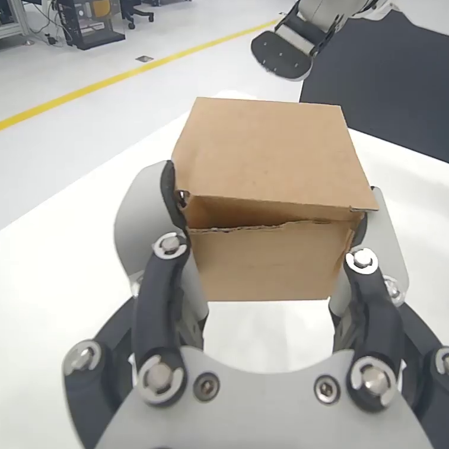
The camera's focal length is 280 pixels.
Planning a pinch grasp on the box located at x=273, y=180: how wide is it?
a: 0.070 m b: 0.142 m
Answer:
a
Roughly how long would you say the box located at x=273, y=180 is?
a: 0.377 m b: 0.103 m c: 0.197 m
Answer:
b
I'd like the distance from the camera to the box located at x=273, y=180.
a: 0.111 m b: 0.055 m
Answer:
a
